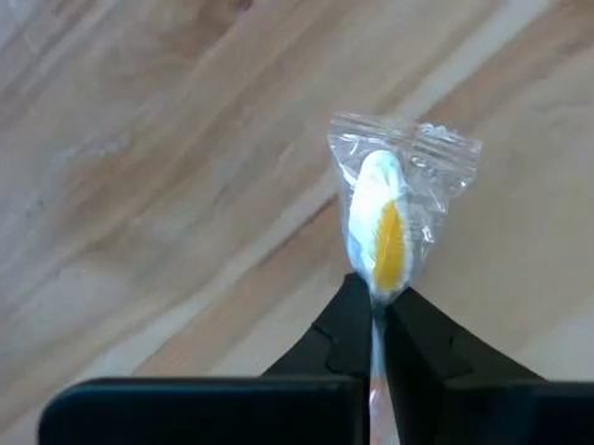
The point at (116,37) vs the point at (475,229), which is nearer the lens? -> the point at (116,37)
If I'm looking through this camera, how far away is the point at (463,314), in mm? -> approximately 123 mm
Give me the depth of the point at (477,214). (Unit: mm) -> approximately 108 mm
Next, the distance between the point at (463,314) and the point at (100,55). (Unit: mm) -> approximately 118 mm
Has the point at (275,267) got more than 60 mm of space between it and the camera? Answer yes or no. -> yes
